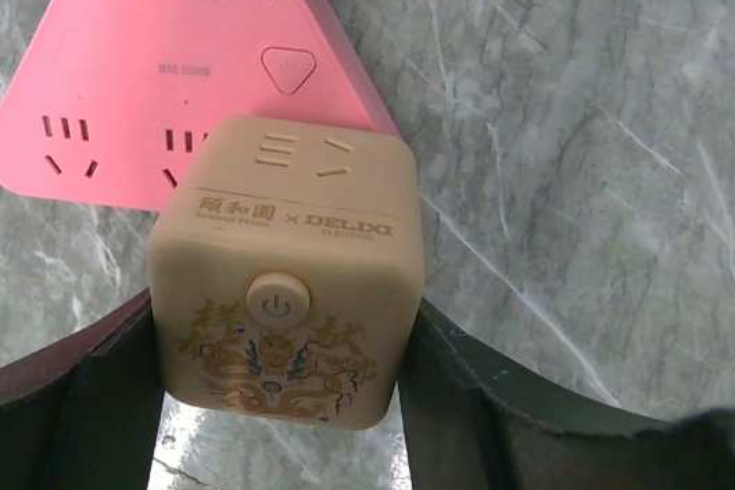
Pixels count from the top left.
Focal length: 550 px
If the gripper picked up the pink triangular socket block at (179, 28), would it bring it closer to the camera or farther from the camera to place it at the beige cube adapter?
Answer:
Closer.
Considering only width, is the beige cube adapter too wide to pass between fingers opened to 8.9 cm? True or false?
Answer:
False.
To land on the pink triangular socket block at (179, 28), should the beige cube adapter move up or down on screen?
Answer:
Up.
